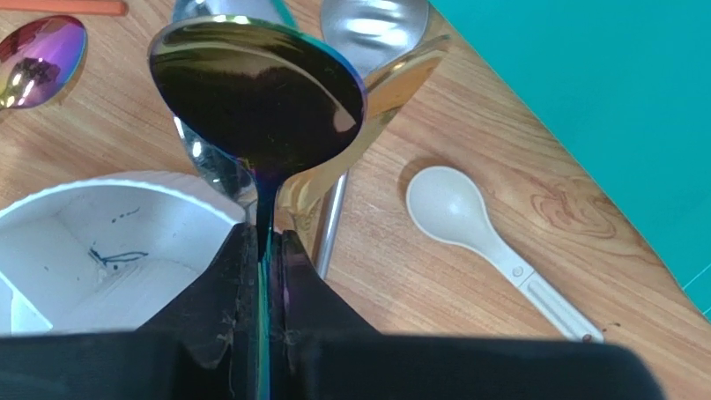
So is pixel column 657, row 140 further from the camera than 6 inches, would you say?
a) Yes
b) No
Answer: a)
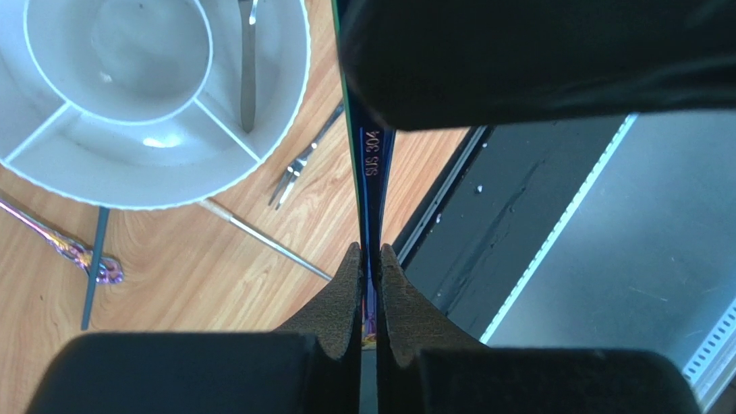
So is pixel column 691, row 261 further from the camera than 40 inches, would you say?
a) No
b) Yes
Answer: a)
